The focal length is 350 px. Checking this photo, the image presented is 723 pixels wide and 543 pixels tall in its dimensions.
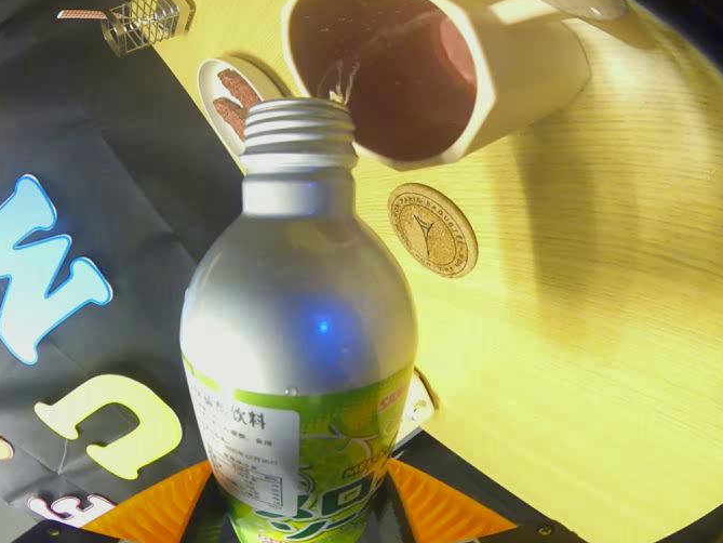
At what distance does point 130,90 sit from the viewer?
0.516 metres

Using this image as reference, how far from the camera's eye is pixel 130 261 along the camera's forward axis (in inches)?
22.45

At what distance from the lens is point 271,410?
69 mm

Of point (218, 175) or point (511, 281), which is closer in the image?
point (511, 281)

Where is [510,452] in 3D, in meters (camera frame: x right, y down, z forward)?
(0.205, 0.252, 0.371)

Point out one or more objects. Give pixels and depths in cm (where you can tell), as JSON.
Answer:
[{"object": "light wooden table", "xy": [638, 331]}, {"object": "white mug", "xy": [432, 61]}, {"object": "aluminium juice bottle", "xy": [297, 353], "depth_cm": 6.7}, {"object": "round coaster", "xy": [432, 229], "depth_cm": 25.5}, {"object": "small plate", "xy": [232, 98]}]

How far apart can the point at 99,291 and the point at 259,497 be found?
2.173ft

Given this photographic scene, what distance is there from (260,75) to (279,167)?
288 mm

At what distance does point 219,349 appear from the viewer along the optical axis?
6.8 cm

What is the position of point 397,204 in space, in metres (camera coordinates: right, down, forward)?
(0.028, -0.059, 0.269)

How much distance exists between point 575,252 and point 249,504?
19.8 cm

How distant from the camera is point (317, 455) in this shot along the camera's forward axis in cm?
7.6

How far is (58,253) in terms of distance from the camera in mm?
499

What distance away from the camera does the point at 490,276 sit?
0.241 meters

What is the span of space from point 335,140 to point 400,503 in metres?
0.124

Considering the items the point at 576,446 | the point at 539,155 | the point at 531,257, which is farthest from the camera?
the point at 576,446

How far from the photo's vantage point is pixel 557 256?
0.180 meters

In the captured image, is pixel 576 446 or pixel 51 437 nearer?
pixel 576 446
